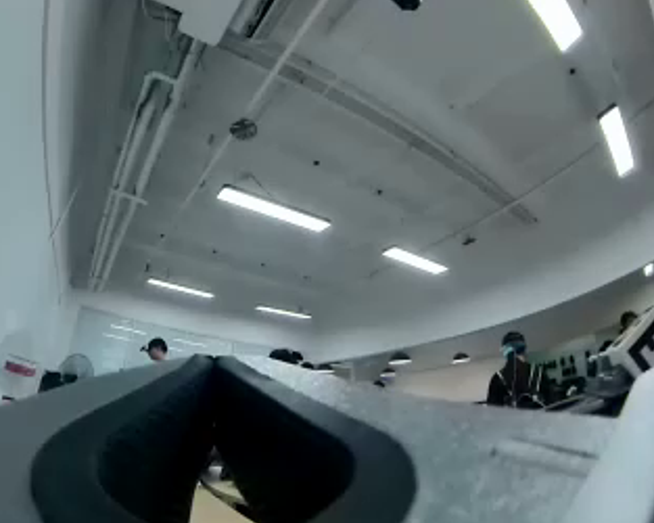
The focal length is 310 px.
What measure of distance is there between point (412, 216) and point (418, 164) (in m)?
1.20

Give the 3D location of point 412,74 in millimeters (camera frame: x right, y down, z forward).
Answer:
(834, -1559, 2554)

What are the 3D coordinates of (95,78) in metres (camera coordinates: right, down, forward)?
(-1.552, -1.281, 1.546)

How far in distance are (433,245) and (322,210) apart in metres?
2.10

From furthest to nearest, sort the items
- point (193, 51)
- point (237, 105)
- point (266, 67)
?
point (237, 105) → point (266, 67) → point (193, 51)

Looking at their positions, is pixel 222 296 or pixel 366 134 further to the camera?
pixel 222 296

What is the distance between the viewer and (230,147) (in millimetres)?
3319

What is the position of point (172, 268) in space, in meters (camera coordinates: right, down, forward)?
(-3.045, 0.226, 5.845)

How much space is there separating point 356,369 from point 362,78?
6.27 meters

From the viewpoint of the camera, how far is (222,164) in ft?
11.73

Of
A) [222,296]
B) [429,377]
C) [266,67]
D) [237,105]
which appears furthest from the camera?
[429,377]

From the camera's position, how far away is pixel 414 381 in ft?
24.88

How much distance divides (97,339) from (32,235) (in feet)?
14.74

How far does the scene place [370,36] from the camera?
7.168ft

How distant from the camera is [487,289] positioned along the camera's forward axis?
573.7 centimetres

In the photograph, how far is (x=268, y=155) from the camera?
3.52 m

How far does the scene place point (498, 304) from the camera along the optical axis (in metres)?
5.58

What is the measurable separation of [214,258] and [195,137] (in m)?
3.33

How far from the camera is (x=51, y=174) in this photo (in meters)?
1.29

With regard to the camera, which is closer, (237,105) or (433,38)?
(433,38)

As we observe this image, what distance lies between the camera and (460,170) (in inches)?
149.83

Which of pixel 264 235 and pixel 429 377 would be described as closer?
pixel 264 235

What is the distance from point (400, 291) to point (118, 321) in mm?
5556
